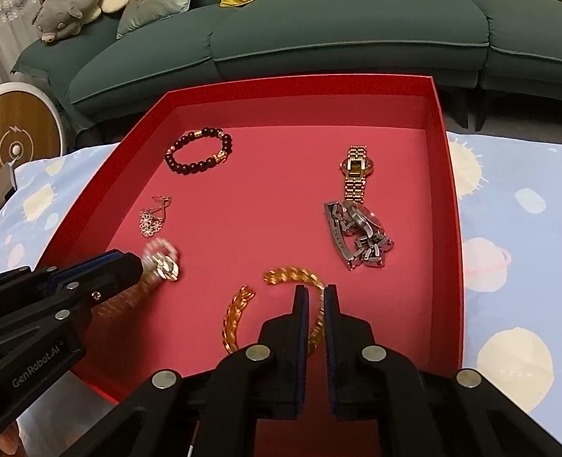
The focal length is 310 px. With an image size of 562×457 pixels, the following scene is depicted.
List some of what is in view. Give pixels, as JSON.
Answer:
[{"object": "gold bangle", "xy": [284, 276]}]

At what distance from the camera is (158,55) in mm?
752

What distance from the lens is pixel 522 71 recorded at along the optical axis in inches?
19.18

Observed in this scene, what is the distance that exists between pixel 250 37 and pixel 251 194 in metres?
0.628

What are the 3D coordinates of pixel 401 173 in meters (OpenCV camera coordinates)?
(0.083, -0.038, 0.198)

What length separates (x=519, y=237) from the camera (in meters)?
0.144

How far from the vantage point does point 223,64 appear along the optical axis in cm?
72.2

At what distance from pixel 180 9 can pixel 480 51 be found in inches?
40.70

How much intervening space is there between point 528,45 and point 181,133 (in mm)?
749

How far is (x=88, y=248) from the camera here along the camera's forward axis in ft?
0.666

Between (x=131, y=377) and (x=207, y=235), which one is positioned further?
(x=207, y=235)

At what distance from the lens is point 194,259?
0.196 metres

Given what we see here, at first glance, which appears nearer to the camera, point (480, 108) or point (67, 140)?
point (480, 108)

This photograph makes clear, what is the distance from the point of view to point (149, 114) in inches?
9.74

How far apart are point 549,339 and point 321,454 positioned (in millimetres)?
129

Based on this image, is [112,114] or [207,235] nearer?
[207,235]

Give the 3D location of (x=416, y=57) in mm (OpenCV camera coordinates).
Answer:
(304, -393, 571)

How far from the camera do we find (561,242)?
13.1 centimetres
